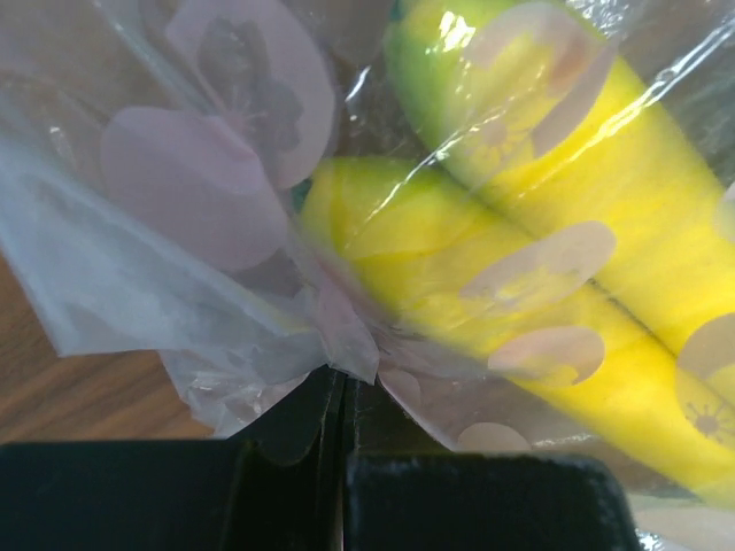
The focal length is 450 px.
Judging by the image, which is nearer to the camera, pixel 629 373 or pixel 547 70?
pixel 547 70

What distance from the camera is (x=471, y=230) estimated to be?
0.09m

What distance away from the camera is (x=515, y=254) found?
0.10 m

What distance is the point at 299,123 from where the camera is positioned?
0.09 m

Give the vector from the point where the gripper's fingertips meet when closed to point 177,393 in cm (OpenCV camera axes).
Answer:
(-6.2, 1.6, 1.0)

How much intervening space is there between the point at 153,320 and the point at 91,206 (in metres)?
0.03

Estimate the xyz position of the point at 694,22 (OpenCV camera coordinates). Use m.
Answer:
(0.062, -0.050, 0.086)

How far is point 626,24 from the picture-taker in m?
0.08

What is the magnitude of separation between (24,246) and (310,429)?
9.1 cm

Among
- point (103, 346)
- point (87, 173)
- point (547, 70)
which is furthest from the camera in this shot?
point (103, 346)

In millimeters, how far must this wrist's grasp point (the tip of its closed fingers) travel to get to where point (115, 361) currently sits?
79

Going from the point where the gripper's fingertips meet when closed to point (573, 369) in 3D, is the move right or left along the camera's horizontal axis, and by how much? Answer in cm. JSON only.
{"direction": "right", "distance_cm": 5.6}

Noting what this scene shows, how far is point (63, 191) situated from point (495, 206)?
3.91 inches

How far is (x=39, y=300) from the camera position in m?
0.12

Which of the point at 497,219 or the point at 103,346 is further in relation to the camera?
the point at 103,346

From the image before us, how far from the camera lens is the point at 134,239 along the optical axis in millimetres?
110

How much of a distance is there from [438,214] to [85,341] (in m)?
0.12

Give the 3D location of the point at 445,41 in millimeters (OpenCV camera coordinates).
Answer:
(12, -42, 79)

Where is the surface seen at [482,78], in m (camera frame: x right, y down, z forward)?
(0.020, -0.037, 0.081)

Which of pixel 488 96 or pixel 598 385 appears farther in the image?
pixel 598 385

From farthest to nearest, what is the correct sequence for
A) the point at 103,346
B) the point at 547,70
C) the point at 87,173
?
the point at 103,346 > the point at 87,173 > the point at 547,70

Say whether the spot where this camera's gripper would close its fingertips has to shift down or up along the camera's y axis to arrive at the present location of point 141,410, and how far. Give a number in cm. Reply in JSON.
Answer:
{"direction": "down", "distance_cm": 2.4}

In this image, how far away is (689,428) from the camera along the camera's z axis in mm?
112

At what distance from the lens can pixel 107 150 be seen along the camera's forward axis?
0.10m

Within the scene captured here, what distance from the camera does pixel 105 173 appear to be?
102mm
